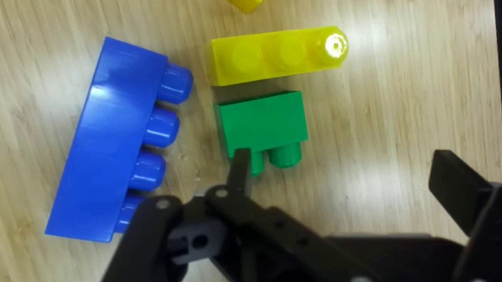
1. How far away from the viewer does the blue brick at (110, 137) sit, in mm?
The camera sees the blue brick at (110, 137) at a depth of 208 mm.
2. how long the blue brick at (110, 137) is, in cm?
The estimated length of the blue brick at (110, 137) is 12.7 cm.
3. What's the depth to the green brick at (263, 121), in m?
Along the camera's viewing axis, the green brick at (263, 121) is 0.235 m out.
